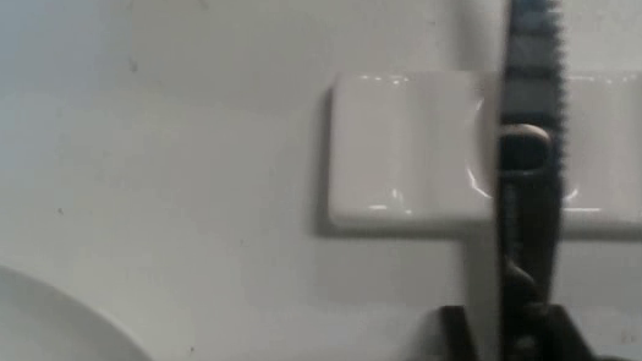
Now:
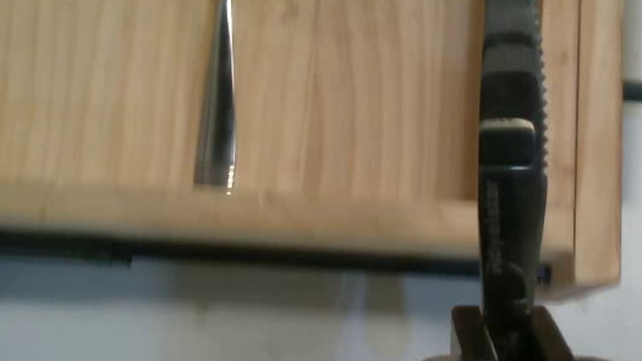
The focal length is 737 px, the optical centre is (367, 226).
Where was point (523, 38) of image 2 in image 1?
moved
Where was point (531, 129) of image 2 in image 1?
moved
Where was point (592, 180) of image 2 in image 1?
out of view
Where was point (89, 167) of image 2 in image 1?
out of view
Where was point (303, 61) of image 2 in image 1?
out of view
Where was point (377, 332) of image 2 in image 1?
out of view
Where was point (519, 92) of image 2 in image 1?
moved
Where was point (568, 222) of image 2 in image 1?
out of view
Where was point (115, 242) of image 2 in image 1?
out of view
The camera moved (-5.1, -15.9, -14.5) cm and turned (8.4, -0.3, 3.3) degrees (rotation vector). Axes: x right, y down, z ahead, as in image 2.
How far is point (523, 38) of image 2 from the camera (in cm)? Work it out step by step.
In image 1: it moved, so can't triangulate
Estimated depth ~ 15.8 cm
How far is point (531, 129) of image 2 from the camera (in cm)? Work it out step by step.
In image 1: it moved, so can't triangulate
Estimated depth ~ 15.7 cm
